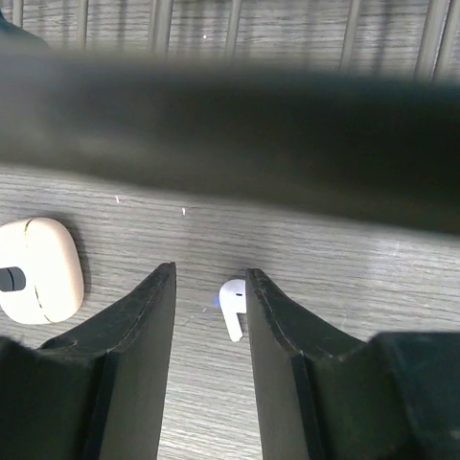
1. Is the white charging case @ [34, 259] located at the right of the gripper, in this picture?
no
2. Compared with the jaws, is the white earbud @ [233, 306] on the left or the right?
right
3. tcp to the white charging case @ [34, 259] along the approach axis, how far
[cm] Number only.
1.9
